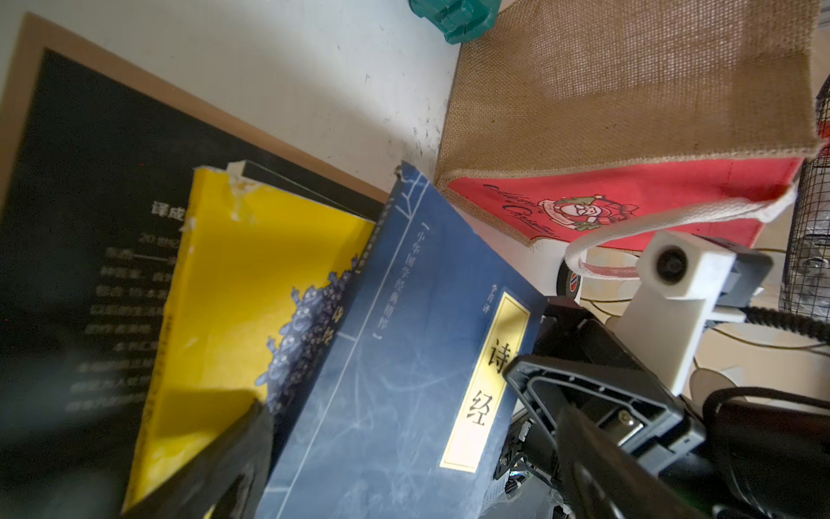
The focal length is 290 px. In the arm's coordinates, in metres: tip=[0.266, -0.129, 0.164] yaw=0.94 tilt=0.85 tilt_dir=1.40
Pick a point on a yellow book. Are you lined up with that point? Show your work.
Yellow book: pixel (269, 249)
Going straight down, the gripper lands at: (364, 388)
Gap right in the image ~ -0.031 m
Gap up in the image ~ 0.053 m
Image right, in the arm's axes = (cos(yaw), sin(yaw)) = (cos(0.94), sin(0.94)) = (0.590, 0.808)
Image up, in the arm's axes = (-sin(yaw), cos(yaw)) = (-0.808, 0.590)
Move = gap right * image right + gap up * image up = -0.031 * (0.590, 0.808) + 0.053 * (-0.808, 0.590) = (-0.061, 0.006) m
New position = tip + move = (0.266, -0.129) + (-0.061, 0.006) = (0.205, -0.123) m
Length of the move = sqrt((-0.061)**2 + 0.006**2) = 0.061 m
Lined up (within 0.02 m)? 0.061 >= 0.02, so no
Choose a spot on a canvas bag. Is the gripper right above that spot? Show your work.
Canvas bag: pixel (624, 110)
Going straight down, the gripper lands at: (364, 388)
Gap right in the image ~ 0.211 m
Gap up in the image ~ 0.137 m
Image right, in the arm's axes = (cos(yaw), sin(yaw)) = (cos(0.94), sin(0.94)) = (0.590, 0.808)
Image up, in the arm's axes = (-sin(yaw), cos(yaw)) = (-0.808, 0.590)
Move = gap right * image right + gap up * image up = 0.211 * (0.590, 0.808) + 0.137 * (-0.808, 0.590) = (0.014, 0.251) m
New position = tip + move = (0.266, -0.129) + (0.014, 0.251) = (0.280, 0.122) m
Length of the move = sqrt(0.014**2 + 0.251**2) = 0.251 m
Lined up (within 0.02 m)? 0.251 >= 0.02, so no
